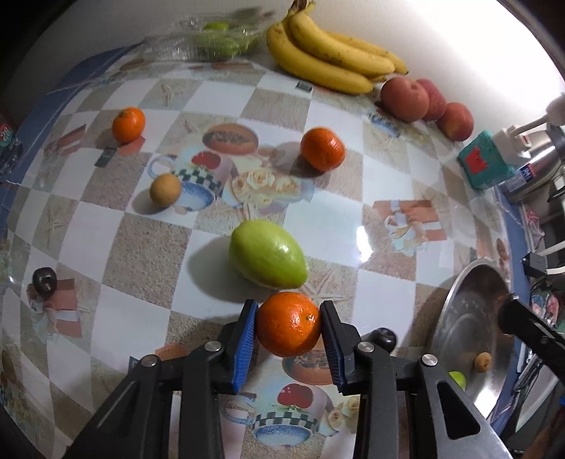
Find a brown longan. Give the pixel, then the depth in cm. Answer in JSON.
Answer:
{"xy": [165, 190], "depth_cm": 13.3}

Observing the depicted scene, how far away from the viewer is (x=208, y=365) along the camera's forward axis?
0.068 m

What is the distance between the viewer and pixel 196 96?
184mm

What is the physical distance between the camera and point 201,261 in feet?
0.478

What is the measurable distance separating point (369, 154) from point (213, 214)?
170mm

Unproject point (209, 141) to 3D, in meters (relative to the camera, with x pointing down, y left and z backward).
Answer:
(-0.097, 0.070, -0.172)

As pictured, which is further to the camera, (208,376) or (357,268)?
(357,268)

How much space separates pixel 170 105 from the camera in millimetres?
175

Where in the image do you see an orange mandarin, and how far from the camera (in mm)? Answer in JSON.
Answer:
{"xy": [289, 324], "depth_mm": 102}

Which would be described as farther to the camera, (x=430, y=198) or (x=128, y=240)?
(x=430, y=198)

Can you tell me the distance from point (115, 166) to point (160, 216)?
8.4 centimetres

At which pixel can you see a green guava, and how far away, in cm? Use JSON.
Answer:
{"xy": [267, 258], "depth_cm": 12.3}

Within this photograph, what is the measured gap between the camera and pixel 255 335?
111mm

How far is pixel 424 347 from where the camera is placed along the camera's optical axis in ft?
0.534

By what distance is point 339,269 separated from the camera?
165mm

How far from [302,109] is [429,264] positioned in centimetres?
21.3

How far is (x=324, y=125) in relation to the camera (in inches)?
7.97

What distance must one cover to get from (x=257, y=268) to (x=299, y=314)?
36 mm

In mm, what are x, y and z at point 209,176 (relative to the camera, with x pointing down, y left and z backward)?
(-59, 63, -163)

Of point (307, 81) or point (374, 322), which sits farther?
point (307, 81)
